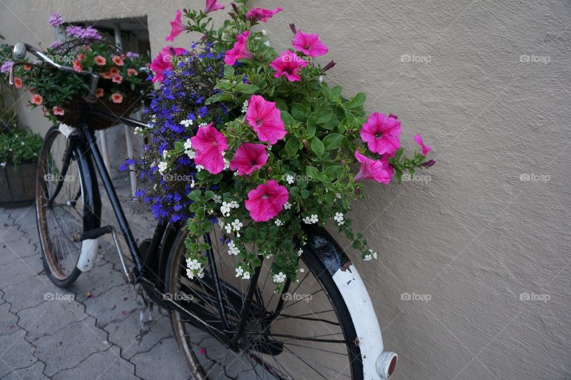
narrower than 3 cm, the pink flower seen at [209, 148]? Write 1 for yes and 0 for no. 0
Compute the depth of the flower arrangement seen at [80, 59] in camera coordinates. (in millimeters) 1664 mm.
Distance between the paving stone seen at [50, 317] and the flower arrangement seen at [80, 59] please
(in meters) 0.990 m.
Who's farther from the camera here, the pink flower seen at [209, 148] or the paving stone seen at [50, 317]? The paving stone.
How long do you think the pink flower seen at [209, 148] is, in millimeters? 101 mm.
